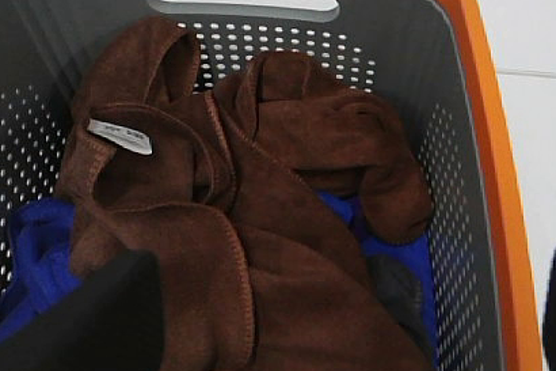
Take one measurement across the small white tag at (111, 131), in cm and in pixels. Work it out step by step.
Actual size ≈ 3.6 cm
Edges: (88, 122), (152, 148)
Apparent size = √((152 - 88)² + (148 - 122)²) = 69 px
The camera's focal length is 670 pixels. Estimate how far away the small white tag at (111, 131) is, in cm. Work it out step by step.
Distance from the camera = focal length × actual size / apparent size = 670 × 3.6 / 69 = 35.0 cm
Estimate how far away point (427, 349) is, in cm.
36.6
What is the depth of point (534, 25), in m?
0.606
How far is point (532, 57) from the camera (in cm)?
58.5
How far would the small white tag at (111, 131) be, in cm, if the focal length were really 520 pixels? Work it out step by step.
Distance from the camera = focal length × actual size / apparent size = 520 × 3.6 / 69 = 27.1 cm
